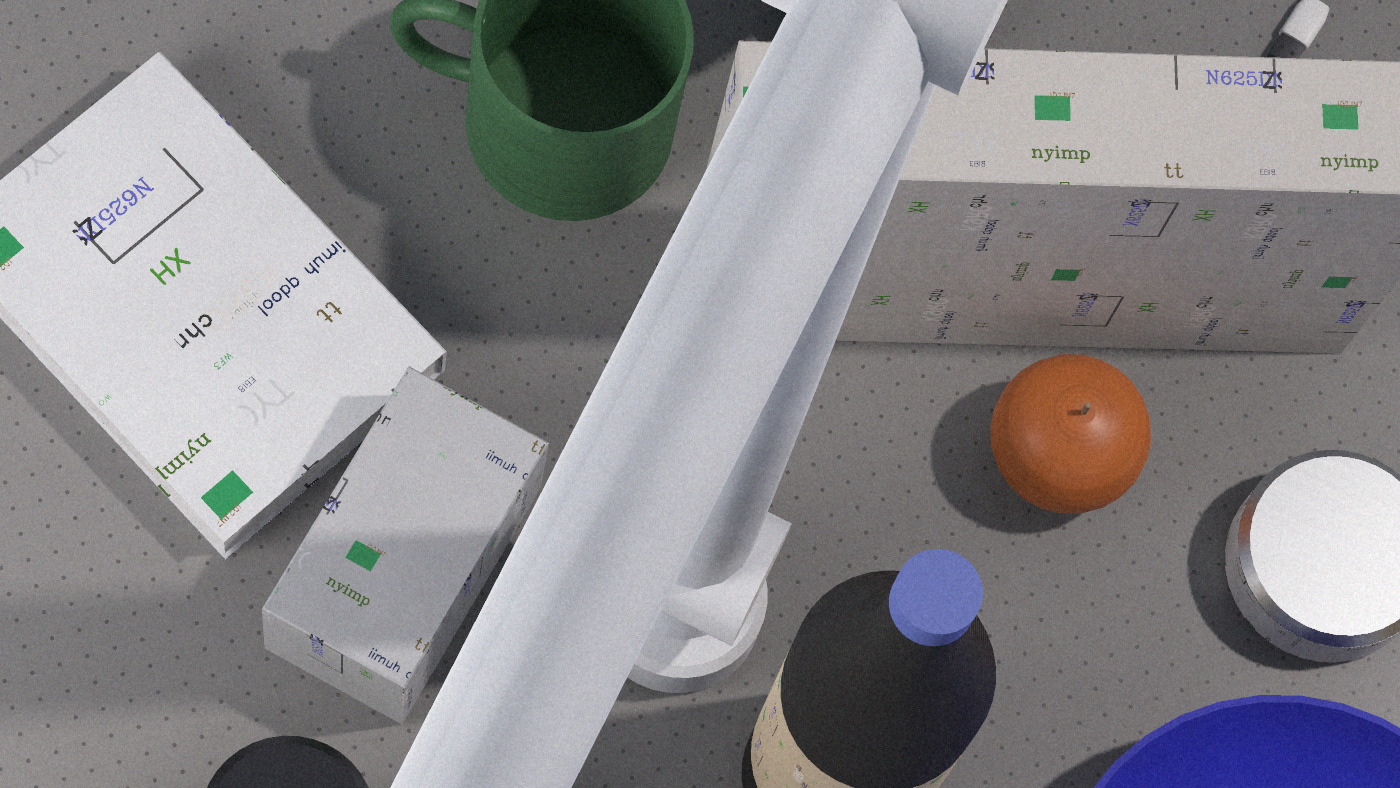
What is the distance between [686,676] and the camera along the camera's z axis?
63.70 inches

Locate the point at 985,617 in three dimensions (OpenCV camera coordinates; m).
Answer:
(0.119, 0.093, 1.669)

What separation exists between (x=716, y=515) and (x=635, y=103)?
0.315 m

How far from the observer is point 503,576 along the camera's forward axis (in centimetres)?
103.1

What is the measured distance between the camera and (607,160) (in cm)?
164.1

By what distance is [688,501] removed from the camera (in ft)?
3.372

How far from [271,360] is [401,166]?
11.3cm

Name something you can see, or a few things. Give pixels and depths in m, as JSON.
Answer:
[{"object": "book", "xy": [198, 305], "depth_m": 1.651}, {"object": "bottle", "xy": [879, 683], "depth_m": 1.419}]

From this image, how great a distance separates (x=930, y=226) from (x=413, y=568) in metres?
0.245

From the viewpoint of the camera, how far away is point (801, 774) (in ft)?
4.968

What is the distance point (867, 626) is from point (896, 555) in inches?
10.09

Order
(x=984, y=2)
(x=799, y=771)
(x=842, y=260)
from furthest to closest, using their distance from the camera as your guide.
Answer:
(x=799, y=771) → (x=842, y=260) → (x=984, y=2)

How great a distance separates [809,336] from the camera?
1.281 metres

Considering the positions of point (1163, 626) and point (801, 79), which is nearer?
point (801, 79)

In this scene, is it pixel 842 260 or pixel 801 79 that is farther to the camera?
pixel 842 260

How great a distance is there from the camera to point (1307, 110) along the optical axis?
153.6 cm

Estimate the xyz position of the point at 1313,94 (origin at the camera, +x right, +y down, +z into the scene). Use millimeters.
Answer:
(236, -115, 1538)

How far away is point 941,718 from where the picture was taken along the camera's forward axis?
143.7cm
